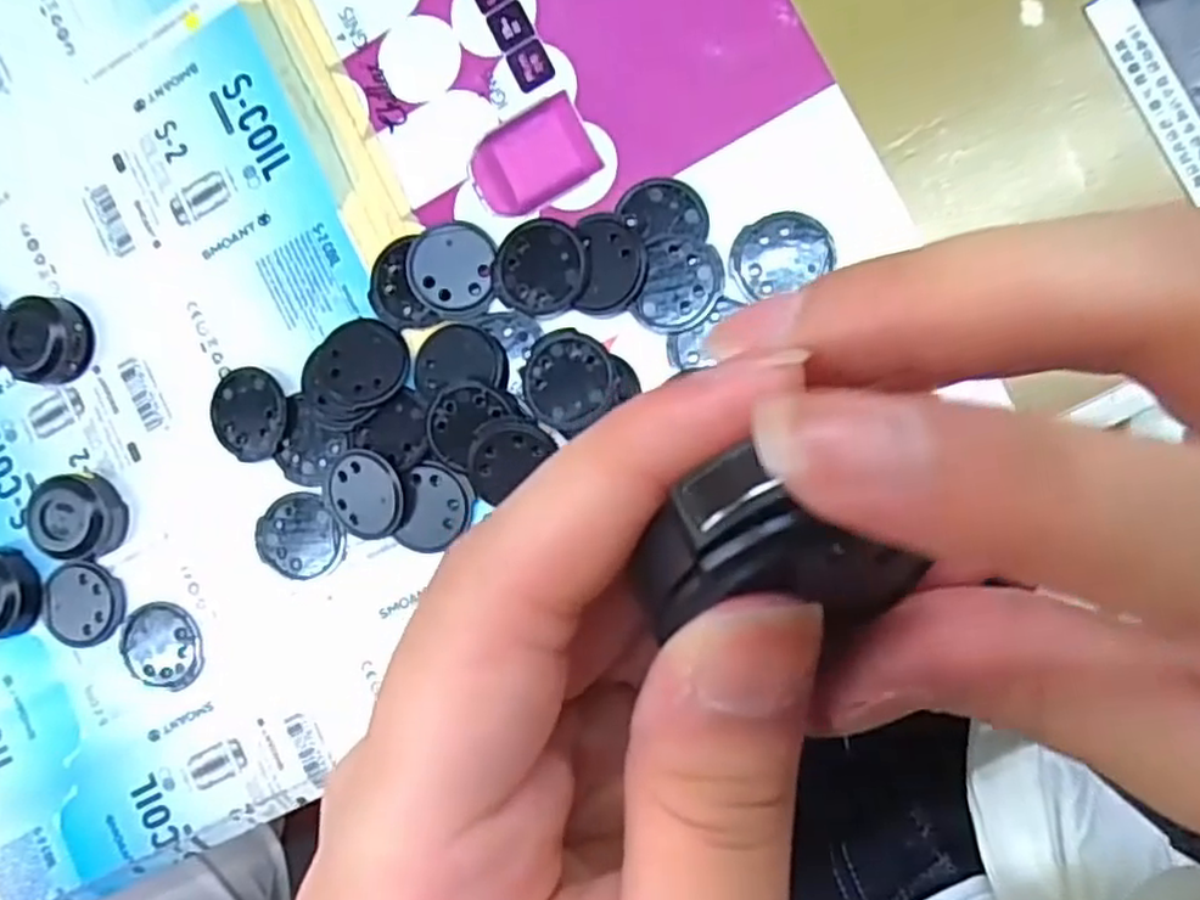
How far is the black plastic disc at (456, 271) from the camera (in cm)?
26.5
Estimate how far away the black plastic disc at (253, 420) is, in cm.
27.6
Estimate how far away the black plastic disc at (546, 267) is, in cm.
25.9
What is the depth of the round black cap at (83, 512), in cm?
28.5
